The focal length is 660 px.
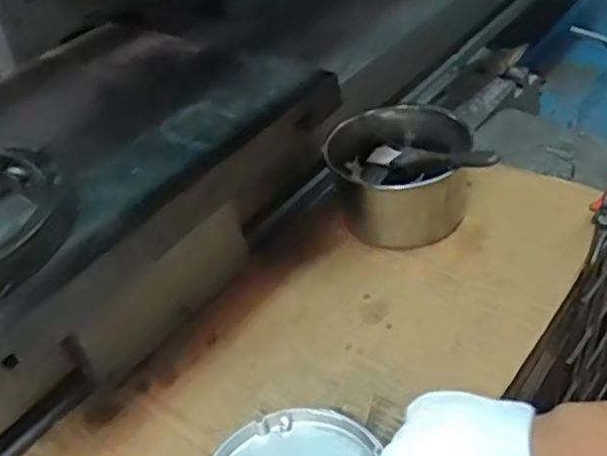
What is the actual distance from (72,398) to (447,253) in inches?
14.30

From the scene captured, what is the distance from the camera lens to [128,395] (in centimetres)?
57.3

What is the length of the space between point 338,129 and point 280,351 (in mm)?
230

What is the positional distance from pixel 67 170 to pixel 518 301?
1.316 feet

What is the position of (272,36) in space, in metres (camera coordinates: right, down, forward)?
(-0.068, -0.453, 1.584)

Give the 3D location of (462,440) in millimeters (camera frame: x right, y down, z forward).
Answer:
(101, 134, 406)

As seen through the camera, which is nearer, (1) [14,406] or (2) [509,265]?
(1) [14,406]

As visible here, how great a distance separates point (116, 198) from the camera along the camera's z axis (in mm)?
494

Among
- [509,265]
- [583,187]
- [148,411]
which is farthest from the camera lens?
[583,187]

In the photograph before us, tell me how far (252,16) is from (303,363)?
1173 millimetres

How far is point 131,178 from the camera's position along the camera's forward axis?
0.511m

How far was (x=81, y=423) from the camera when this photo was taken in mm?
562

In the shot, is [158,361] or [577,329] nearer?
[158,361]

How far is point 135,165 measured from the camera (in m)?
0.526

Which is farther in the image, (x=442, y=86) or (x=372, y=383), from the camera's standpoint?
(x=442, y=86)

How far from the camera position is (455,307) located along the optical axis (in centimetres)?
59.4

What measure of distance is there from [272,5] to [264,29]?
8.6cm

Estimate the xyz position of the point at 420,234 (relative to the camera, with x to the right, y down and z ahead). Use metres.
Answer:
(0.119, 0.007, 0.658)

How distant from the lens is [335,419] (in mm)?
500

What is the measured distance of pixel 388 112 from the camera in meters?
0.707

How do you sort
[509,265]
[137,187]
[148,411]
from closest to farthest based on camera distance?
[137,187] → [148,411] → [509,265]

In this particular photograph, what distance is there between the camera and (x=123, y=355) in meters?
0.581
